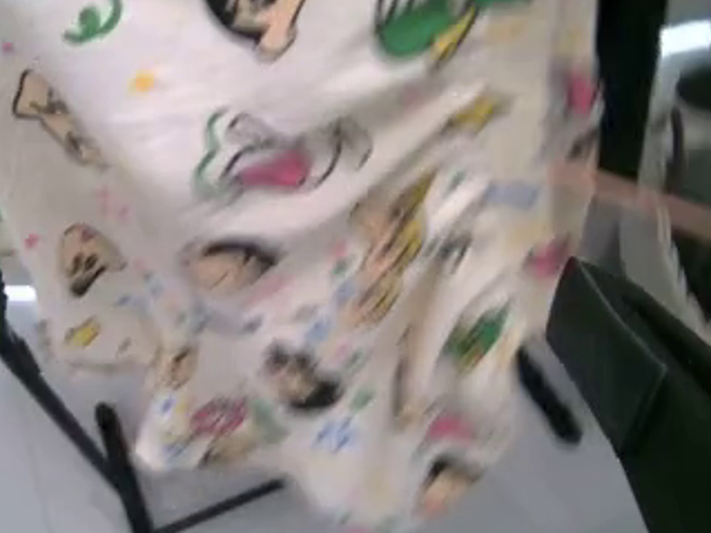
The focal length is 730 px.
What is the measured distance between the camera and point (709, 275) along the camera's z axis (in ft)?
4.484

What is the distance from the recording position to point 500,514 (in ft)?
3.925

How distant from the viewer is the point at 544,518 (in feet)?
3.919

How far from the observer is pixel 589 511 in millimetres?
1203

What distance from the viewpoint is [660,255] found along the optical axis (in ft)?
3.134

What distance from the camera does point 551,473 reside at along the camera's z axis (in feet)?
4.061

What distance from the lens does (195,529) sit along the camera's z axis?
1154 millimetres

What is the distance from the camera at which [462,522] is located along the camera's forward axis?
3.882ft
